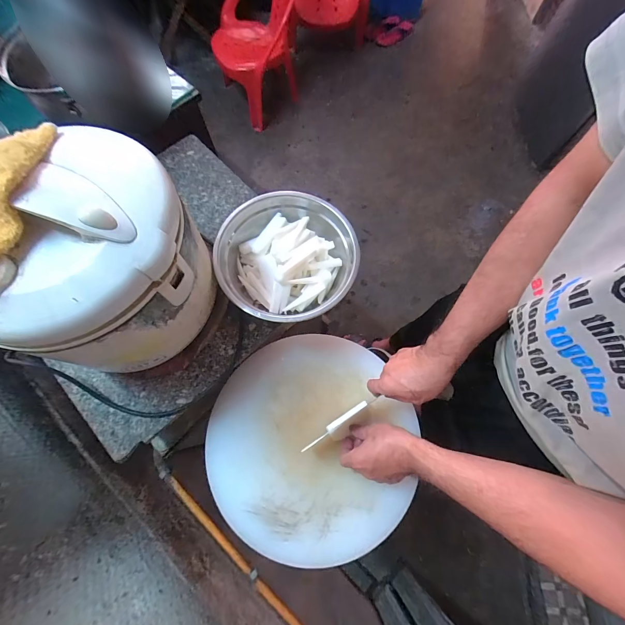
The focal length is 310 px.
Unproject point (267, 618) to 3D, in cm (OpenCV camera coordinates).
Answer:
(-7.5, 50.4, 51.6)

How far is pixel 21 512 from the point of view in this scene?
0.33m

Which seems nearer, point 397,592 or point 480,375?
point 480,375

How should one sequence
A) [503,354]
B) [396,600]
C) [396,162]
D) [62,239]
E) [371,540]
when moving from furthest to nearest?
[396,162] > [396,600] > [371,540] > [503,354] > [62,239]

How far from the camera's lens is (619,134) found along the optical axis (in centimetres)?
23.7

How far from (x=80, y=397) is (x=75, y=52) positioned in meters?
0.60

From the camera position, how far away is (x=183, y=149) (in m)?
0.68

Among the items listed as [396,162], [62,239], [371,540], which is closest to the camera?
[62,239]

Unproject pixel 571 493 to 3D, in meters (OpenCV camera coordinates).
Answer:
(0.240, 0.167, 0.290)

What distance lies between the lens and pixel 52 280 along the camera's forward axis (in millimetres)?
297

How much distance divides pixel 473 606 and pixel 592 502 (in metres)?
1.16

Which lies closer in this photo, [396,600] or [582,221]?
[582,221]

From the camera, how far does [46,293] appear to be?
0.29 m

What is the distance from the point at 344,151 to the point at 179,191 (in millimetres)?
1468

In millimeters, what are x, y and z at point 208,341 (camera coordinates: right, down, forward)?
(-178, 49, 534)

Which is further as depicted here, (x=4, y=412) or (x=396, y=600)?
(x=396, y=600)

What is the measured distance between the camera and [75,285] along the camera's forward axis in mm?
297

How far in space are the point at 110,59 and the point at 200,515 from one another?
33.73 inches

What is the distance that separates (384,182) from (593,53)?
1504 millimetres

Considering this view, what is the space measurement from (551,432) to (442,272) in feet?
4.12

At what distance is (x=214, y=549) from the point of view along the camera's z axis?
551 mm

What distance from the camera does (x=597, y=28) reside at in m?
1.64

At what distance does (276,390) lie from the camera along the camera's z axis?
58.3cm
